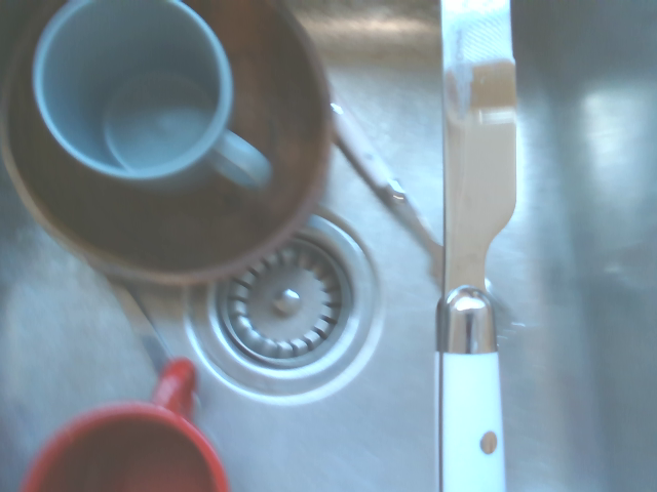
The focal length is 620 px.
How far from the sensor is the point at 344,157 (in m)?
0.39

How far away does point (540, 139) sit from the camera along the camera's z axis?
15.22 inches

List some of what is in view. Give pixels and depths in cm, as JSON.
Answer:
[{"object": "blue-grey mug", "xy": [128, 87], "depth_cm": 36.2}]

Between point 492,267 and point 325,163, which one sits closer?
point 325,163

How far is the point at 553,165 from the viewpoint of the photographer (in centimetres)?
37.8

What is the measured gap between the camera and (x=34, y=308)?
1.192 feet

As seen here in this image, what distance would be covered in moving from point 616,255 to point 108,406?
0.29 meters

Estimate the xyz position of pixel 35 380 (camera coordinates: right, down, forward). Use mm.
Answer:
(-167, 80, 357)

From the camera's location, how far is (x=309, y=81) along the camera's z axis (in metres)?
0.35

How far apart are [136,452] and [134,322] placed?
72 millimetres

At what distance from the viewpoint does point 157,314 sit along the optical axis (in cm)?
36.7

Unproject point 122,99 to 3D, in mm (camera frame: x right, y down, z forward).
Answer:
(-119, -81, 362)

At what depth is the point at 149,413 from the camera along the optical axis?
0.28 meters

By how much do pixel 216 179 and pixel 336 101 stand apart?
3.46 inches

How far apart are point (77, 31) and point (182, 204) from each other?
0.11 metres

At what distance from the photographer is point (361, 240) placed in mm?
384
